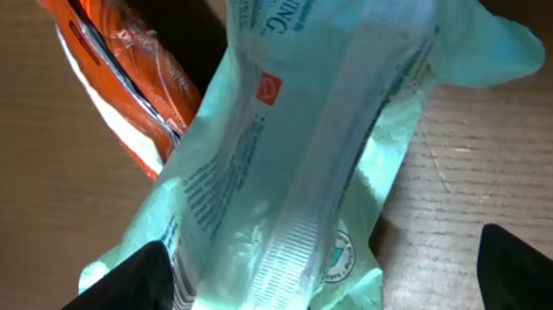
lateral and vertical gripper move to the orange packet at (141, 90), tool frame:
5 cm to the left, then 2 cm up.
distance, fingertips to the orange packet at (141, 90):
7 cm.
